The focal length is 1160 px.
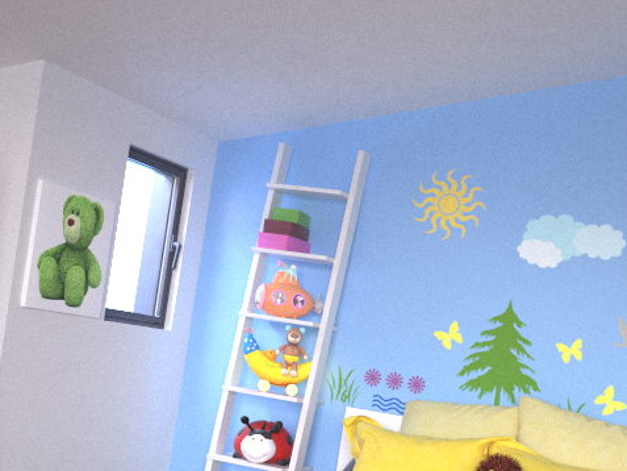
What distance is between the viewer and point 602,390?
4382 mm

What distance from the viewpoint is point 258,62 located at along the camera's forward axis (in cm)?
425

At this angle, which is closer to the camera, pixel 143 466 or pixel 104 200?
pixel 104 200

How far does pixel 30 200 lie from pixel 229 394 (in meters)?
1.16

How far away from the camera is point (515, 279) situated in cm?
459

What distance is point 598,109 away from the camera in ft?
15.0

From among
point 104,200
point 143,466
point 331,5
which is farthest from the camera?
point 143,466

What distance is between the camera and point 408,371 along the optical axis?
472 centimetres

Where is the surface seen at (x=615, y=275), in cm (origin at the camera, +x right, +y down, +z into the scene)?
(116, 15, 443)

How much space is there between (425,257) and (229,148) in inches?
40.9

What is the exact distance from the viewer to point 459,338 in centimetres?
465

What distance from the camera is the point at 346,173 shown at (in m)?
4.96

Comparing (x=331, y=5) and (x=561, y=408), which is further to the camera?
(x=561, y=408)

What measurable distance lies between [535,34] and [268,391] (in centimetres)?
178

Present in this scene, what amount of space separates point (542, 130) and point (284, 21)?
1.28 metres

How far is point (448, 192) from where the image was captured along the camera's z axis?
4.77m

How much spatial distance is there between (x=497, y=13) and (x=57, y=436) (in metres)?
2.19

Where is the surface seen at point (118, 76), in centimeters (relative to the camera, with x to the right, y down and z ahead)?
(-69, -55, 435)

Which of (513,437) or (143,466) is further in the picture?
(143,466)

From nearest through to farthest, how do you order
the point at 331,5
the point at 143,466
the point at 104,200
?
the point at 331,5
the point at 104,200
the point at 143,466

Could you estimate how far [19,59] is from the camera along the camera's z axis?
13.6ft

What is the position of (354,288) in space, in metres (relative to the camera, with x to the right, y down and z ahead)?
(0.17, 0.22, 4.87)

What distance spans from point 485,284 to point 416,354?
0.40 m
